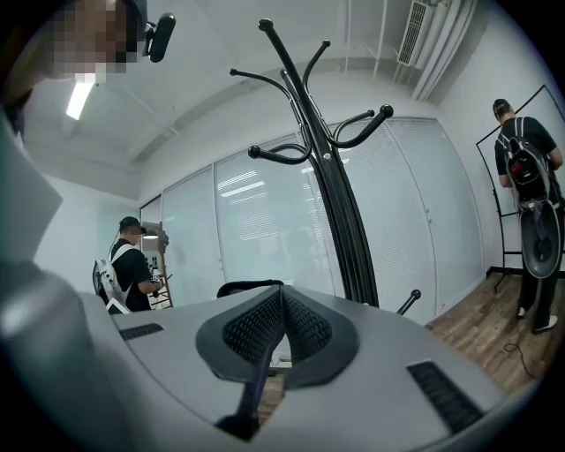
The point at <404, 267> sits 920 mm from the camera.
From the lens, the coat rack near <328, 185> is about 199 mm away.
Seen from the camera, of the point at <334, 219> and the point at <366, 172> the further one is the point at <366, 172>.
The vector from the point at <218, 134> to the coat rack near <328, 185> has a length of 1985 mm.
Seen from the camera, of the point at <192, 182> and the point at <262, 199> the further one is the point at <192, 182>.
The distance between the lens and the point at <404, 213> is 973 mm.
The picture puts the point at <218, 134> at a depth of 1523 mm.
